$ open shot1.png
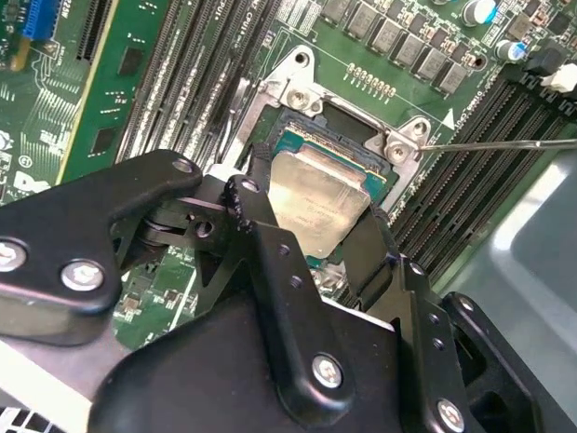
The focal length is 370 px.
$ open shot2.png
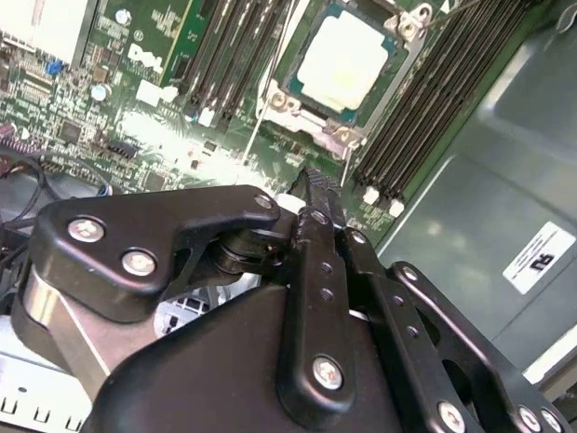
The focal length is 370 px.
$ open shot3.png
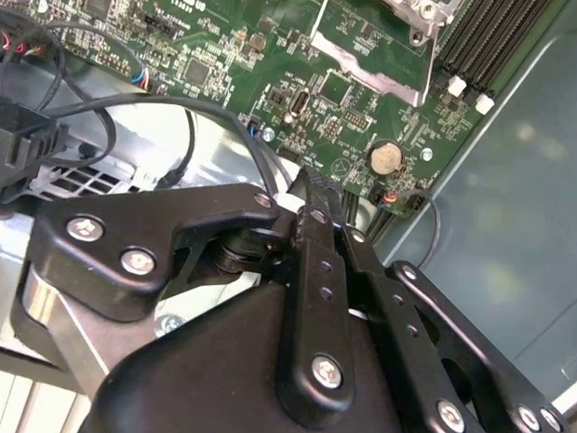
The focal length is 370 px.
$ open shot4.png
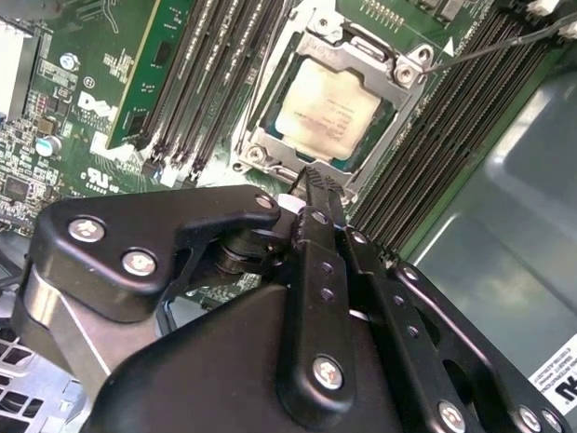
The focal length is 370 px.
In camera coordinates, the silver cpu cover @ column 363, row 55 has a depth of 6.7in.
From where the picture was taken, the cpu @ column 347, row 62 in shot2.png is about 8.3in away.
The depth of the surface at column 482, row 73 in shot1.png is 5.6in.
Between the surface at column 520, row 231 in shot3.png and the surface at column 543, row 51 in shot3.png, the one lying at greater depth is the surface at column 543, row 51 in shot3.png.
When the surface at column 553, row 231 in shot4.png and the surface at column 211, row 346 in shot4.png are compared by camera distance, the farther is the surface at column 553, row 231 in shot4.png.
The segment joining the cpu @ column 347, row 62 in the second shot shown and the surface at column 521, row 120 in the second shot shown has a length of 4.0in.
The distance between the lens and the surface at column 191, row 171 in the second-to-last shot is 9.7in.
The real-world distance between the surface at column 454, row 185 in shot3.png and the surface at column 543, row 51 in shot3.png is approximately 3.4in.
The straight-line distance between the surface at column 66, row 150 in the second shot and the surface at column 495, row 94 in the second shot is 10.8in.
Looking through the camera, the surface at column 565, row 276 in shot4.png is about 5.5in away.
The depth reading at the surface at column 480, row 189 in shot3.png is 8.1in.
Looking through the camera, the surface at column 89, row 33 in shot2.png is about 8.1in away.
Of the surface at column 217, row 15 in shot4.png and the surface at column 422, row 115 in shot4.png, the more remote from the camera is the surface at column 422, row 115 in shot4.png.
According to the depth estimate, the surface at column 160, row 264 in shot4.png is 2.8in from the camera.
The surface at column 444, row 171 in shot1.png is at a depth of 6.3in.
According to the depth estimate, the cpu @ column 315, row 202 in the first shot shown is 5.6in from the camera.
